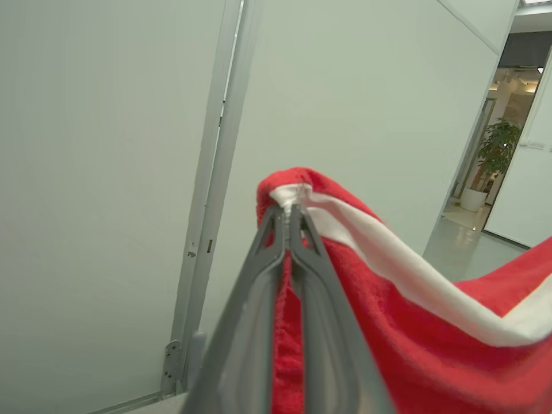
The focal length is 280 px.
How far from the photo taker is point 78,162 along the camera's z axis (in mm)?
464

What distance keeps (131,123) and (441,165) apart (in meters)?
1.016

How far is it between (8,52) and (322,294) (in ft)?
1.740

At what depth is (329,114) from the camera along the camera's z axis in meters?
0.696

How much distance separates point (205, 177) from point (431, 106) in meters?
0.745

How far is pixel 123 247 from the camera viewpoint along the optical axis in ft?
1.827

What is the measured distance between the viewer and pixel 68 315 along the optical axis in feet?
1.789

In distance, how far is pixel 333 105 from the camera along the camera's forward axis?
2.270 feet

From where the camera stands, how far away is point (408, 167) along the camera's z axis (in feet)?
3.043

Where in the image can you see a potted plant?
(494, 155)

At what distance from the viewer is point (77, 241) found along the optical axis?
50.8 cm

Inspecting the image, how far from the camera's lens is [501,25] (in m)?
0.852

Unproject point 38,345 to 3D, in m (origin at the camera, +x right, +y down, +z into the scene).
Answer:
(-0.460, 0.270, 0.533)

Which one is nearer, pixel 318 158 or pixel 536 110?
pixel 318 158

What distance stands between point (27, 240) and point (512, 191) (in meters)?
4.080

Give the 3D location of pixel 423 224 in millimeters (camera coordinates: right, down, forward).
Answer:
(589, 68, 1105)

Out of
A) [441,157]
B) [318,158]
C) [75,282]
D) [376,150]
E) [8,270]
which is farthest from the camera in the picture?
[441,157]

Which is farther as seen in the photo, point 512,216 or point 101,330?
point 512,216
